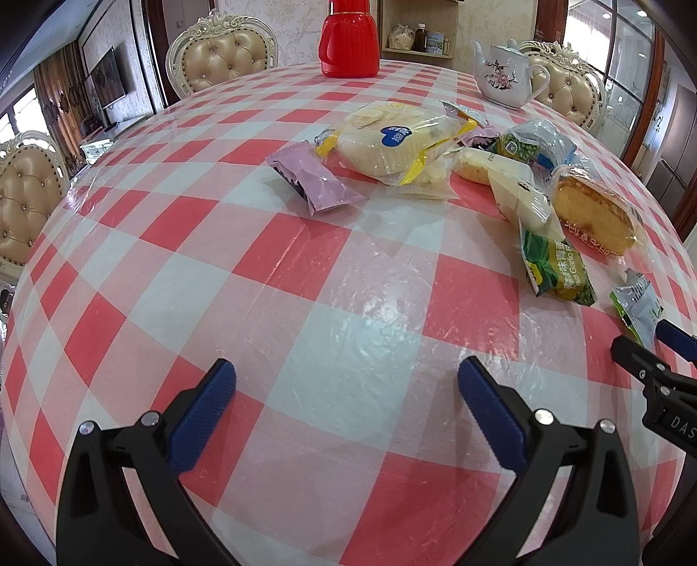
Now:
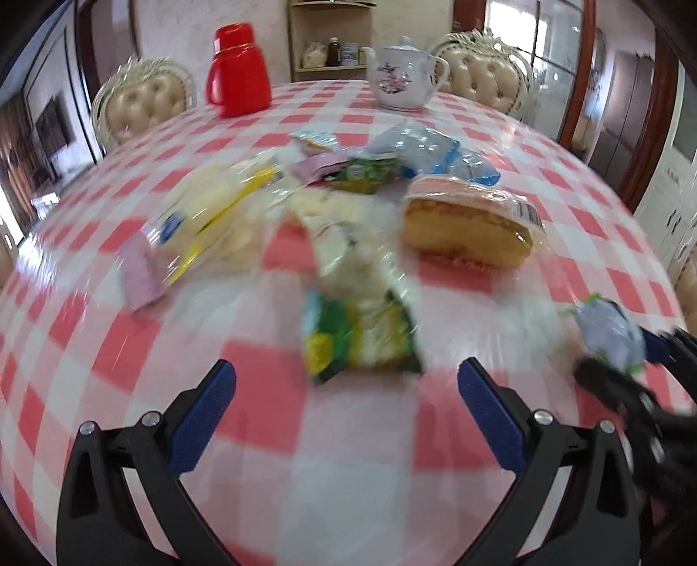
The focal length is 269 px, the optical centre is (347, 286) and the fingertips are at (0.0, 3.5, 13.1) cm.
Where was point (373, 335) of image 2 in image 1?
[565, 266]
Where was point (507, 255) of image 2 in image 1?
[617, 242]
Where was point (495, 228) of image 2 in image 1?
[615, 218]
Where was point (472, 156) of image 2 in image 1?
[585, 159]
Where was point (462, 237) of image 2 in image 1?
[593, 218]
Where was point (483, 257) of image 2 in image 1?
[602, 238]
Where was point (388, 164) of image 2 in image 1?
[532, 149]
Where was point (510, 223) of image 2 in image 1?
[625, 217]
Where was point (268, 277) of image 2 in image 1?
[458, 210]
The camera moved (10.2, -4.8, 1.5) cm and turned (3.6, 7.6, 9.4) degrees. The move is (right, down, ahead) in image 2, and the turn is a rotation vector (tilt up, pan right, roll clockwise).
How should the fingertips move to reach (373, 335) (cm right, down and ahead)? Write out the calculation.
In image 1: (565, 266)
Lens distortion: too large to triangulate
Depth by eye ≈ 12.8 cm
Right of the camera = (x − centre x) × depth ÷ focal length = (373 − 347) × 12.8 ÷ 269 = 1.2 cm
Down from the camera = (y − centre y) × depth ÷ focal length = (335 − 286) × 12.8 ÷ 269 = 2.3 cm
From the fingertips = (right, down, depth) − fingertips = (1.2, 2.3, 12.8) − (0.0, 3.5, 13.1) = (1.2, -1.2, -0.3) cm
Would closing now pinch that exact spot? maybe
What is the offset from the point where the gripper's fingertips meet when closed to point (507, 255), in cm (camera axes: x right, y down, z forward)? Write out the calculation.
In image 1: (617, 242)
Lens distortion: too large to triangulate
Depth by eye ≈ 15.5 cm
Right of the camera ≈ 10.6 cm
Down from the camera ≈ -2.1 cm
From the fingertips = (right, down, depth) − fingertips = (10.6, -2.1, 15.5) − (0.0, 3.5, 13.1) = (10.6, -5.6, 2.4) cm
Would closing now pinch that exact spot? no
